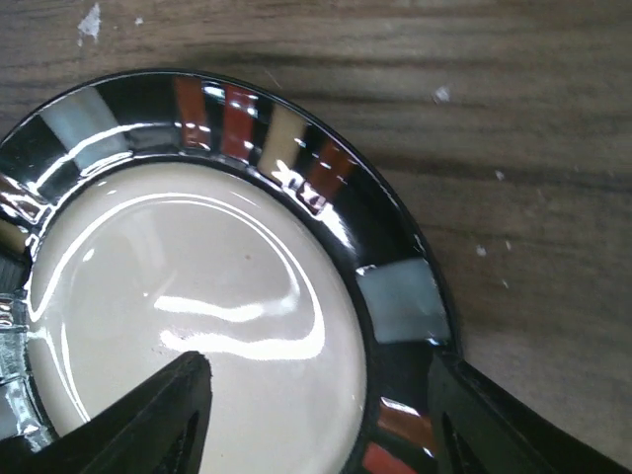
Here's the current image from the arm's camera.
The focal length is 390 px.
Q1. What's the distance from my viewpoint to point <329, 379>? Roughly is fine. Tell me briefly.
A1. Roughly 6 inches from the viewpoint.

Q2. Give me the range from the camera to point <625, 319>. Roughly is fine. Tell me briefly.
A2. About 5 inches.

Q3. How far is point <538, 173> from where the picture was taken? Roughly is fine. Tell me briefly.
A3. Depth: 5 inches.

Q4. closer one? point <113, 331> / point <338, 122>
Tell me briefly.
A4. Point <338, 122> is closer to the camera.

